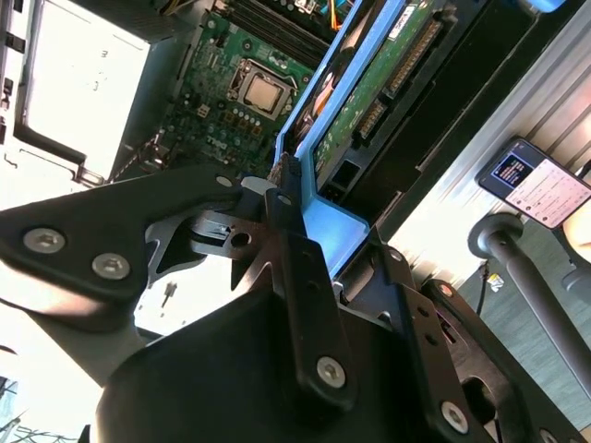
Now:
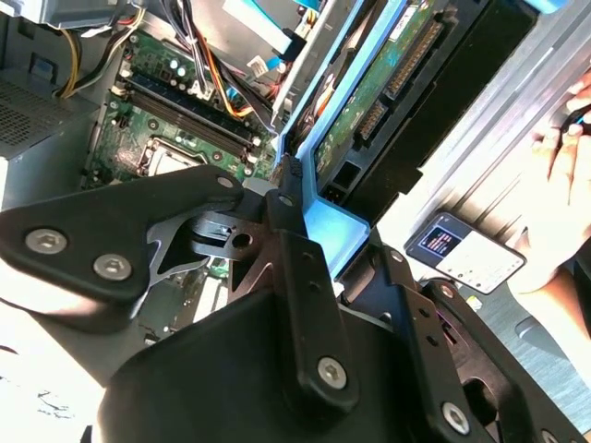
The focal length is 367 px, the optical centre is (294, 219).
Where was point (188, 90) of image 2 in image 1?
[289, 6]
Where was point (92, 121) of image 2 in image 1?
[186, 44]
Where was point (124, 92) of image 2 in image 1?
[226, 8]
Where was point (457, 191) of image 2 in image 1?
[532, 118]
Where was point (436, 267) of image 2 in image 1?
[506, 198]
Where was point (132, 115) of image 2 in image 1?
[228, 35]
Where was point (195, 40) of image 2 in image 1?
out of view
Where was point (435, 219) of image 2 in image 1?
[509, 147]
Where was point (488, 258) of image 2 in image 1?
[557, 189]
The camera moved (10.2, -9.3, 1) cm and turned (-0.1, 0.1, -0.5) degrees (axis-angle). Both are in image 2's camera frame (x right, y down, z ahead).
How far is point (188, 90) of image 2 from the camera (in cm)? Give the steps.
Match in image 1: (289, 6)
Lens distortion: small
With the camera's turn undone = (289, 6) rotated by (0.1, -0.1, 0.5) degrees = (290, 5)
Shift in x = 290 − 188 = 102 px
Pixels from centre = 290 − 294 = -4 px
Depth = (focal length × move right − pixels from centre × move ahead) ÷ shift = (367 × 10.2 − (-4) × 1) ÷ 102 = (3743.4 − (-4)) ÷ 102 = 3747.4 ÷ 102 = 36.7 cm
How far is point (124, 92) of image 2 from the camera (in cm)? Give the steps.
Match in image 1: (226, 8)
Lens distortion: small
With the camera's turn undone = (226, 8) rotated by (0.1, -0.1, 0.5) degrees = (227, 6)
Shift in x = 227 − 124 = 103 px
Pixels from centre = 227 − 294 = -67 px
Depth = (focal length × move right − pixels from centre × move ahead) ÷ shift = (367 × 10.2 − (-67) × 1) ÷ 103 = (3743.4 − (-67)) ÷ 103 = 3810.4 ÷ 103 = 37.0 cm
